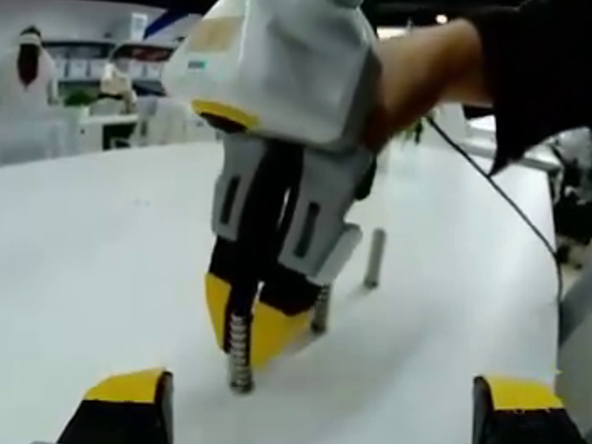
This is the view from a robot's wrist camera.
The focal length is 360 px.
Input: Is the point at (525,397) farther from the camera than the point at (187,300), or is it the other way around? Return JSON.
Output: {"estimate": "point at (187,300)"}
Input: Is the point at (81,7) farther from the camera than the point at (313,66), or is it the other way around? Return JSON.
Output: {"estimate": "point at (81,7)"}
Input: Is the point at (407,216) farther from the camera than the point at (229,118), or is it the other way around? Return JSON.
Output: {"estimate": "point at (407,216)"}
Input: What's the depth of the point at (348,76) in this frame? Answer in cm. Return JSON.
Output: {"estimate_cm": 12.5}
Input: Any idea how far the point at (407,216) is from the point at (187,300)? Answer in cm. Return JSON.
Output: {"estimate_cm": 42.0}
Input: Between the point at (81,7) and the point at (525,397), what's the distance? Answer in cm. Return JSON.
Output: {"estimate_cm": 487.1}
